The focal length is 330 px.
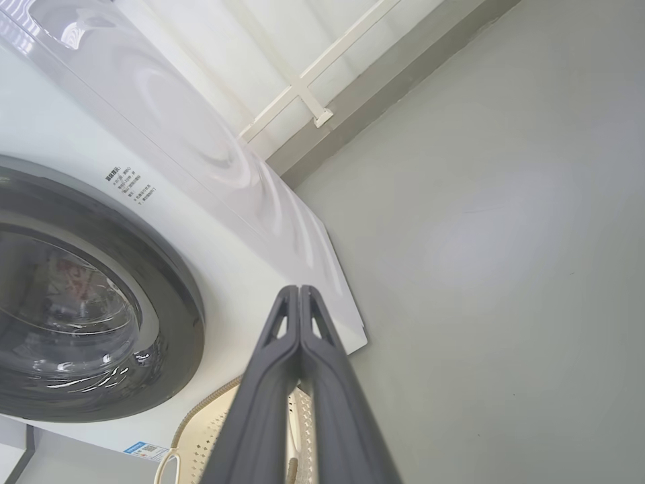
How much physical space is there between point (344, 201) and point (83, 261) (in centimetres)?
73.3

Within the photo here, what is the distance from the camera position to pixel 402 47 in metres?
1.253

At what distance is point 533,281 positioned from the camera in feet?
1.732

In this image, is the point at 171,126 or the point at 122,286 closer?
the point at 122,286

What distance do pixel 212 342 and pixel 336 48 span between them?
1.126 meters

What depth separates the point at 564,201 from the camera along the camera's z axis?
58.5 centimetres

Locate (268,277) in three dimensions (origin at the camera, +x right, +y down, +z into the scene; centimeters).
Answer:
(-8.0, 5.1, 46.2)

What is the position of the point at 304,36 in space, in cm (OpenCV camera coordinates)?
(-7.1, -73.7, 123.3)

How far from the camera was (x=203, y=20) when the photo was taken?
1.142 m

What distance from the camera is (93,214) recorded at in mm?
328

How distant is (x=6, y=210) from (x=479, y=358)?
631 mm

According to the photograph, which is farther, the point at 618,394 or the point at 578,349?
the point at 578,349

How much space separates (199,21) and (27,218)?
1.101m

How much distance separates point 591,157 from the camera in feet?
1.982

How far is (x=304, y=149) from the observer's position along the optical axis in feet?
4.076

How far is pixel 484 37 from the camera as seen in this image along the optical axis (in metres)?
1.090

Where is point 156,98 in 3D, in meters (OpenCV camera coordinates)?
(-0.249, -0.214, 0.480)

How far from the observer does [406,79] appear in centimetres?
115.1

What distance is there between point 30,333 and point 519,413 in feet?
2.403

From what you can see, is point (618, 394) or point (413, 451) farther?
point (413, 451)

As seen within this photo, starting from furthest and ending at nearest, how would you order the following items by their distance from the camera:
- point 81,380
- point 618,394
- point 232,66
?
point 232,66 > point 81,380 > point 618,394

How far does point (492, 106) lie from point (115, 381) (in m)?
0.997

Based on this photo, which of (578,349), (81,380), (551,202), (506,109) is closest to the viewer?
(578,349)
